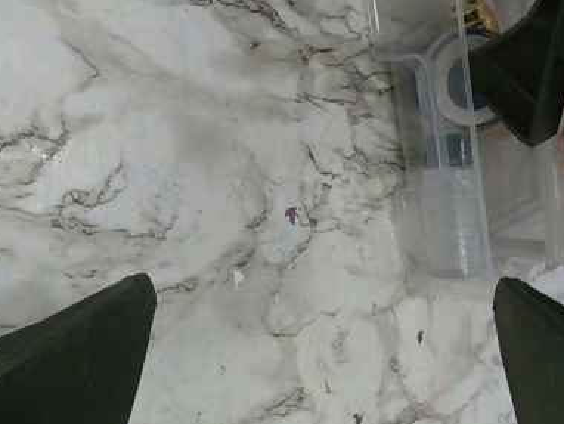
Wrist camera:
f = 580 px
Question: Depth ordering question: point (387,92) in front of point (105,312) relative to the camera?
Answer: No.

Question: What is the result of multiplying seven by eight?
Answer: Fifty-six

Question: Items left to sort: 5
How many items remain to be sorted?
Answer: 5 items

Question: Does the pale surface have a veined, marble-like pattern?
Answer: Yes, it does.

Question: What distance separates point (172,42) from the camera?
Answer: Approximately 0.250 m.

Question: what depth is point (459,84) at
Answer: Approximately 0.343 m.

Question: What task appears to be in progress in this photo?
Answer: The open gripper appears to be positioned above a surface near some items, but the exact task is unclear.

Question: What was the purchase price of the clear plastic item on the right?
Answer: The price cannot be determined from the photo.

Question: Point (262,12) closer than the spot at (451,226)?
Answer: Yes.

